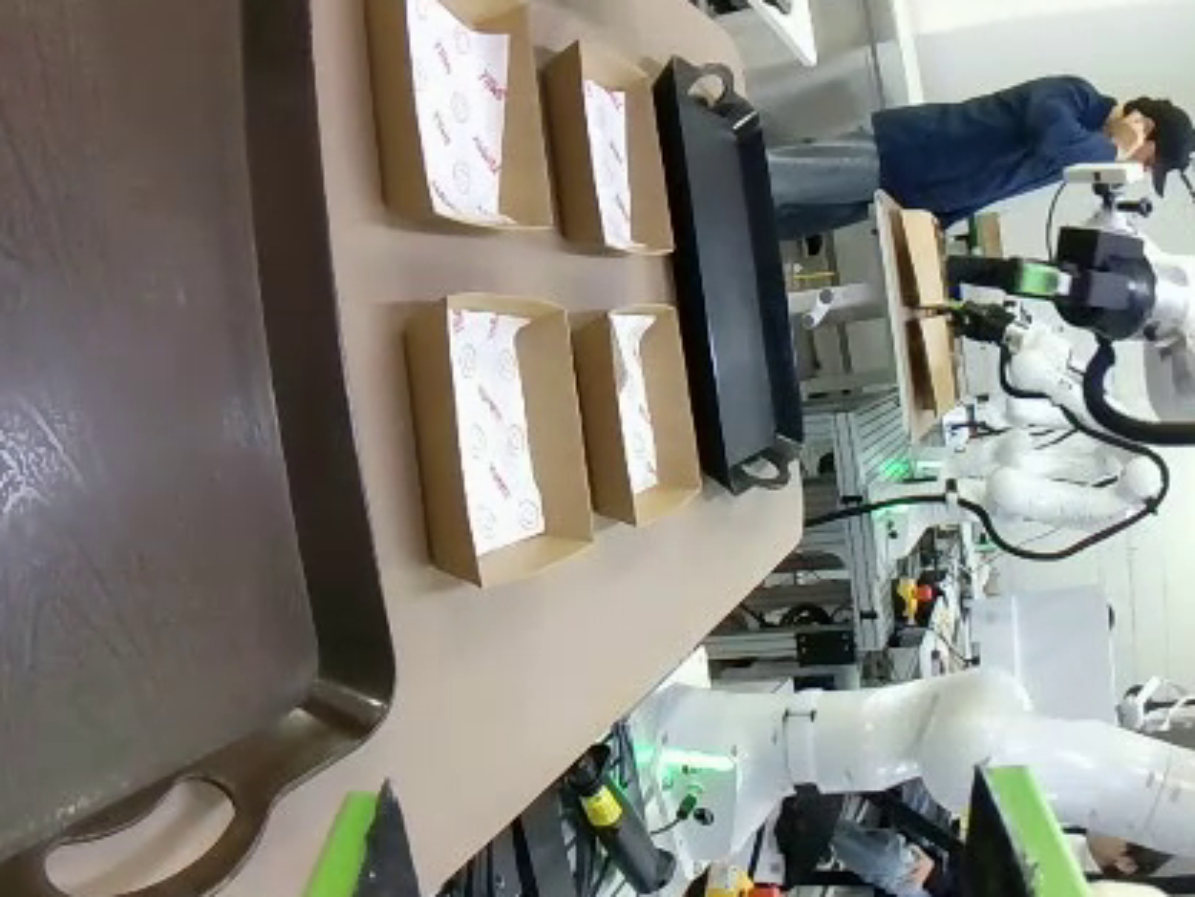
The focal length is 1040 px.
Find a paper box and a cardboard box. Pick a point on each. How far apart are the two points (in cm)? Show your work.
Paper box: at (614, 416), depth: about 67.3 cm
Cardboard box: at (543, 348), depth: about 62.3 cm
Offset across the image: about 5.6 cm
Depth offset = 67.3 - 62.3 = 5.0 cm
Straight-line distance = sqrt(offset across the image^2 + depth offset^2) = sqrt(5.6^2 + 5.0^2) = 7.5 cm
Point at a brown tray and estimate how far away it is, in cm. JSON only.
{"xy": [98, 588], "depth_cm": 30.0}
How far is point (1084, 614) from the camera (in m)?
2.717
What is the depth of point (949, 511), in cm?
291.6
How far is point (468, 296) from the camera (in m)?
0.525
